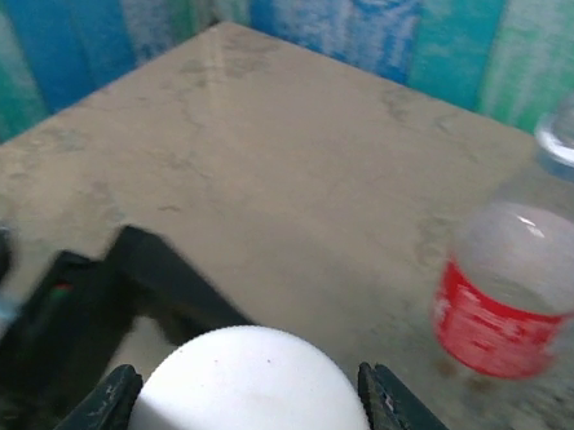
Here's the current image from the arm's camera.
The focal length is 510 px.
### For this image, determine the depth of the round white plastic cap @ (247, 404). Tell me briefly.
About 0.079 m from the camera.

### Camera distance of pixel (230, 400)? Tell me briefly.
Around 0.079 m.

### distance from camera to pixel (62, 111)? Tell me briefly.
It's roughly 0.657 m from the lens.

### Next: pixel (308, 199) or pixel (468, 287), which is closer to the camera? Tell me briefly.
The nearer one is pixel (468, 287).

